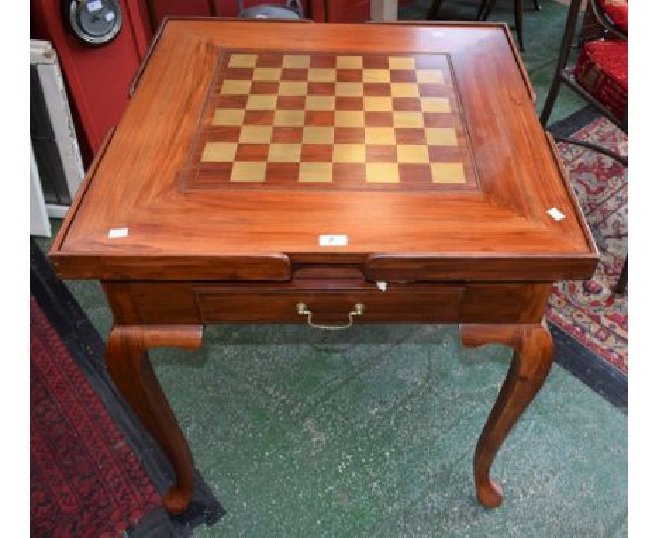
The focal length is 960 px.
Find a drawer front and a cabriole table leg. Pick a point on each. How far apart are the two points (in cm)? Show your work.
Drawer front: pixel (330, 304), depth ≈ 136.5 cm
Cabriole table leg: pixel (152, 395), depth ≈ 146.7 cm
Difference in the image plane ≈ 30.6 cm
Depth difference = 146.7 − 136.5 = 10.2 cm
Straight-line distance = √(difference in the image plane² + depth difference²) = √(30.6² + 10.2²) = 32.3 cm
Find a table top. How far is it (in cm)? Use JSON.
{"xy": [325, 162], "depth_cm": 143.4}
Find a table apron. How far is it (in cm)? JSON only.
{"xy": [323, 302], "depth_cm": 136.1}
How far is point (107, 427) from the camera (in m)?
1.83
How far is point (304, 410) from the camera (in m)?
1.86
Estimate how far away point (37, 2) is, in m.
1.96
